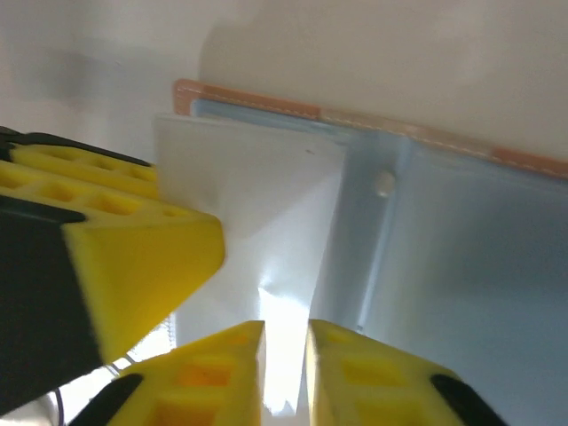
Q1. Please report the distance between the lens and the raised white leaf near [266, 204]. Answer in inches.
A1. 4 in.

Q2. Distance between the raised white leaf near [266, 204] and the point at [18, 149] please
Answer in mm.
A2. 74 mm.

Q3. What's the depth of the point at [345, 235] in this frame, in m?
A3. 0.10 m.

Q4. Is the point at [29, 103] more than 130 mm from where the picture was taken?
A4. Yes.

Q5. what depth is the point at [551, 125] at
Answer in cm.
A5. 7 cm.

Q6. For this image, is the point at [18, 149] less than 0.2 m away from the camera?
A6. Yes.

